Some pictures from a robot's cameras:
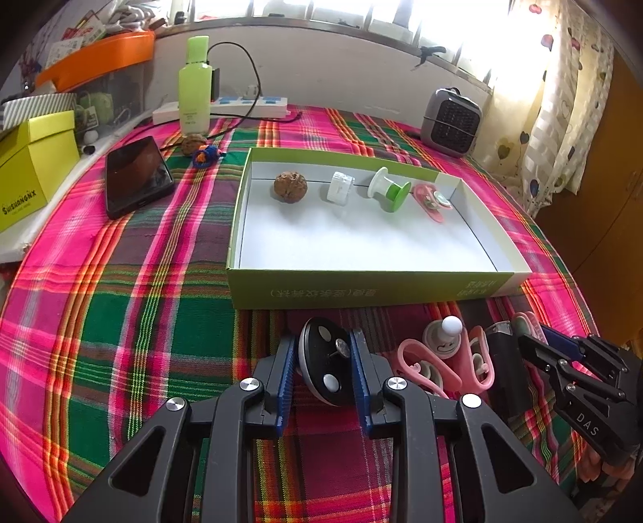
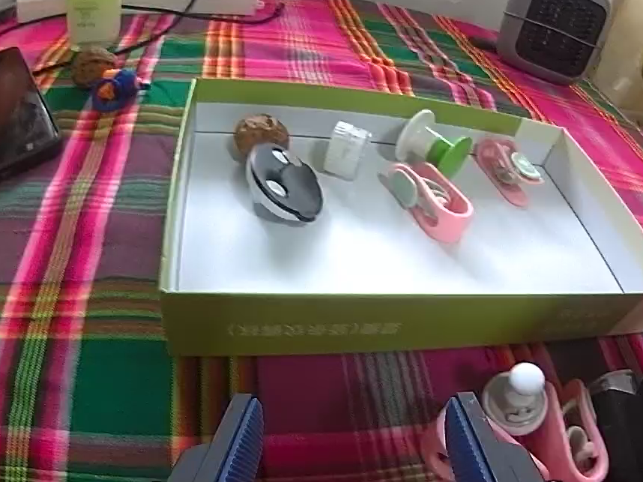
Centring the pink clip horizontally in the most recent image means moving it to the left.
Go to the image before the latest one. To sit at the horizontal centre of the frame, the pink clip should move left.
